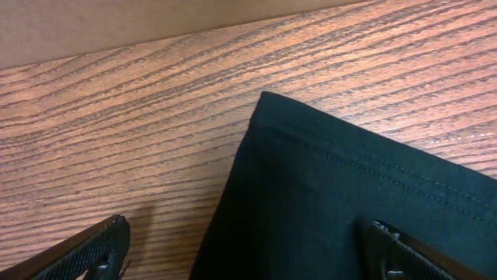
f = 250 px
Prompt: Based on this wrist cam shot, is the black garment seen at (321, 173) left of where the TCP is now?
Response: Nope

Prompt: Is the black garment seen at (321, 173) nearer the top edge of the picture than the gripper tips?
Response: Yep

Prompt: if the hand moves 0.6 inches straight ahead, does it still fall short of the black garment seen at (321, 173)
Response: Yep

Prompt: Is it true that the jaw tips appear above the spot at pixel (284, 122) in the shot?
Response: Nope

